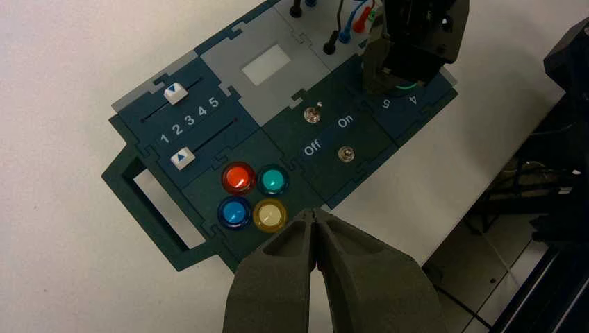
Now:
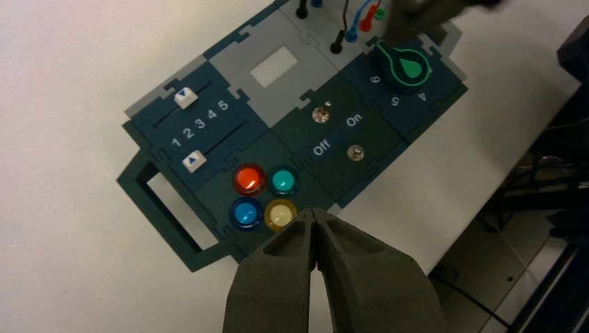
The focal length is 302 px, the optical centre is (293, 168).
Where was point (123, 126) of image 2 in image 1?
[110, 121]
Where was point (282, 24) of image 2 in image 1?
[275, 22]
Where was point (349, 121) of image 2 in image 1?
[340, 122]
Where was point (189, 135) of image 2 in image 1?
[178, 132]
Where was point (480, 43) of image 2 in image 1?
[470, 49]
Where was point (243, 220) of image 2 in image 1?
[231, 219]
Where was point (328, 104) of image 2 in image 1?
[319, 104]
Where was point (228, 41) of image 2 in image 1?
[220, 38]
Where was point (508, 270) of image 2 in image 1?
[491, 272]
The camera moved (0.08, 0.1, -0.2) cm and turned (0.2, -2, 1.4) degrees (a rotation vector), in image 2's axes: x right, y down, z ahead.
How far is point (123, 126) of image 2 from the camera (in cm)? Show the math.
Match in image 1: (110, 121)
Lens distortion: small
Corrected for the turn = (110, 121) rotated by (-0.2, 2, -1.4) degrees = (123, 127)
Disparity in y = 127 - 126 = 1 px, too small to triangulate
Estimated depth ≈ 29.5 cm
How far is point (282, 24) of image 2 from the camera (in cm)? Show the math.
Match in image 1: (275, 22)
Lens distortion: small
Corrected for the turn = (275, 22) rotated by (-0.2, 2, -1.4) degrees = (282, 24)
Disparity in x = 282 - 282 = 0 px, too small to triangulate
Estimated depth ≈ 32.8 cm
